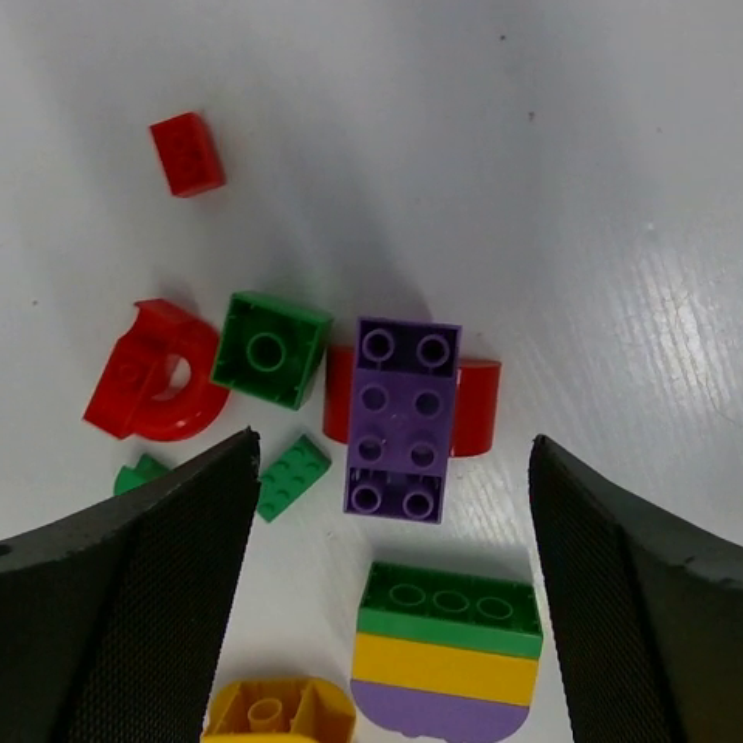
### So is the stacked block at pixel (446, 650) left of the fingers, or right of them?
right

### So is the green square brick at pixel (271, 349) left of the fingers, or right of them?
left

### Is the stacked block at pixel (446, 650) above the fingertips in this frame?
no

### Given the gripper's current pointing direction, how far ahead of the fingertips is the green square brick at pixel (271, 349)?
about 5.6 cm

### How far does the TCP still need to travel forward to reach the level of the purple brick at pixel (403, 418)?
about 2.5 cm

